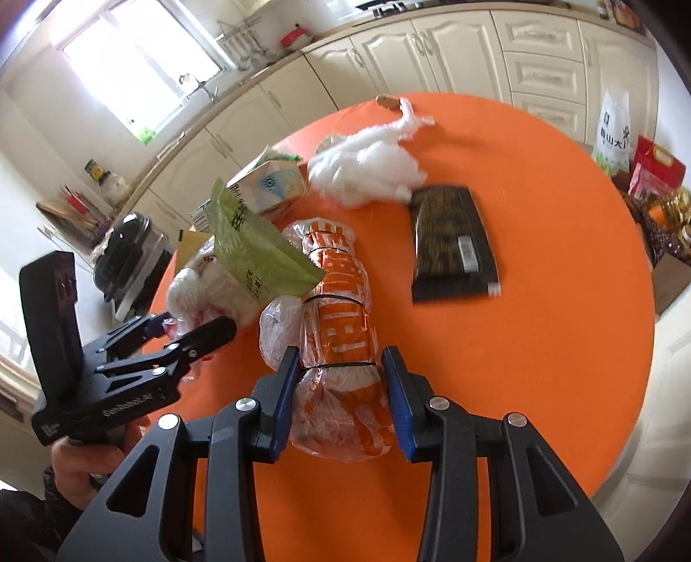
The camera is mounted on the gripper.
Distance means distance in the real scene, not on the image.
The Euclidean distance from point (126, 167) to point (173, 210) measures 0.73 meters.
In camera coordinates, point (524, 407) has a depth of 0.10 meters.
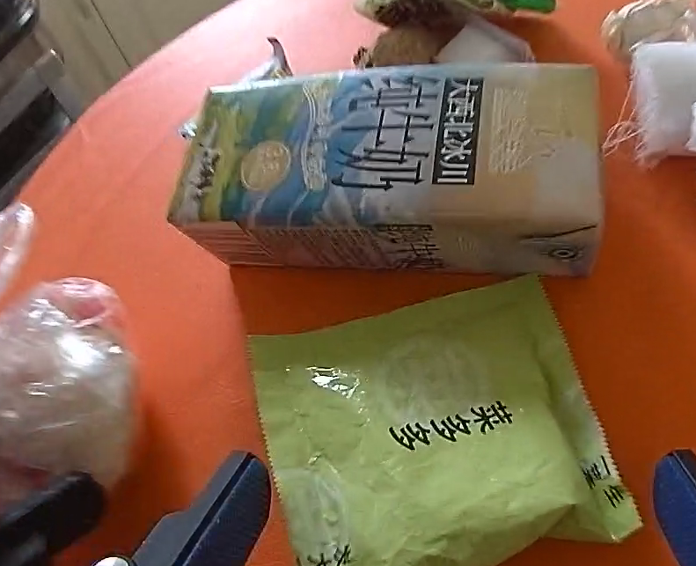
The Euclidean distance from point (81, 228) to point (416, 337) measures 0.18 meters.
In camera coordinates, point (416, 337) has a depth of 0.13 meters.
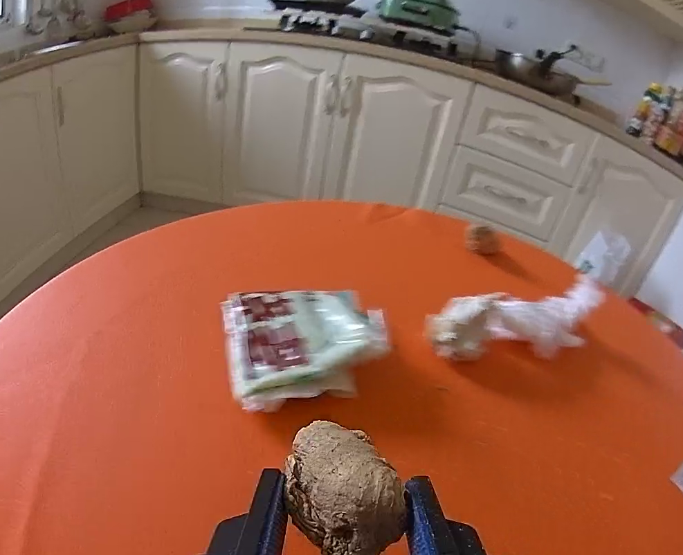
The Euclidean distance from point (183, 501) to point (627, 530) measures 0.17 meters.
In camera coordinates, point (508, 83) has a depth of 1.20 meters.
